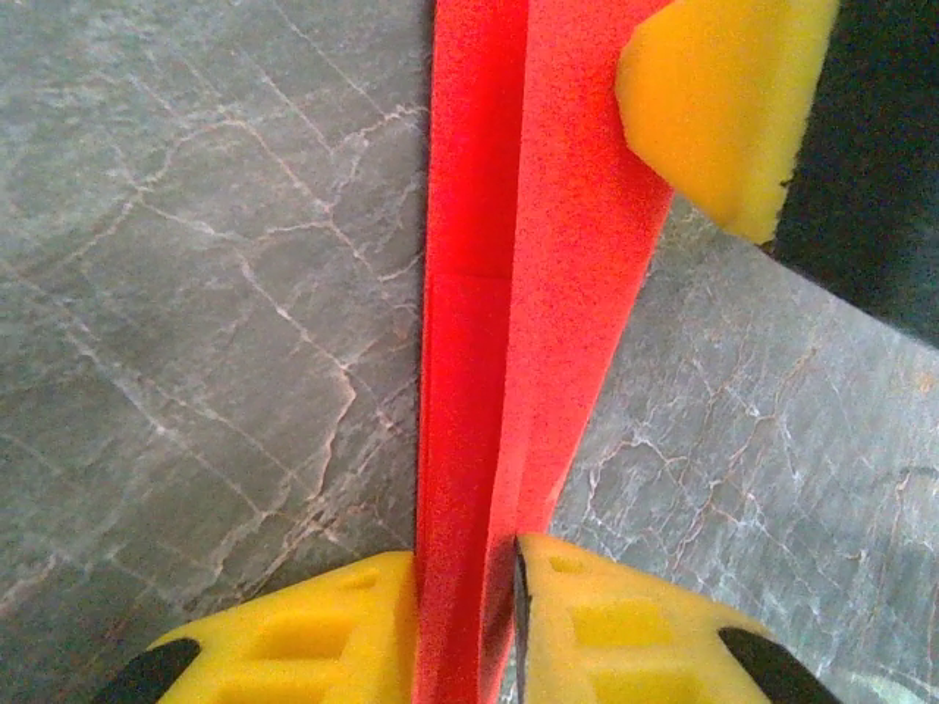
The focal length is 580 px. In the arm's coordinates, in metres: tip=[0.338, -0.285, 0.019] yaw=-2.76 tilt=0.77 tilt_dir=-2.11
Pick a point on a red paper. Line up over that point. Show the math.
Red paper: at (546, 216)
Going straight down, the gripper lands at: (464, 564)
Offset right in the picture ≈ 0.018 m
Offset up in the picture ≈ 0.058 m
Picture right, in the arm's axes = (cos(yaw), sin(yaw)) = (cos(-2.76), sin(-2.76)) = (-0.928, -0.372)
Picture up, in the arm's axes = (-sin(yaw), cos(yaw)) = (0.372, -0.928)
Move = offset right × picture right + offset up × picture up = 0.018 × (-0.928, -0.372) + 0.058 × (0.372, -0.928) = (0.005, -0.061) m
Target = tip + move = (0.338, -0.285) + (0.005, -0.061) = (0.343, -0.346) m
Distance to move = √(0.005² + (-0.061)²) = 0.061 m
Lined up already (within 0.02 m)? 0.061 ≥ 0.02, so no
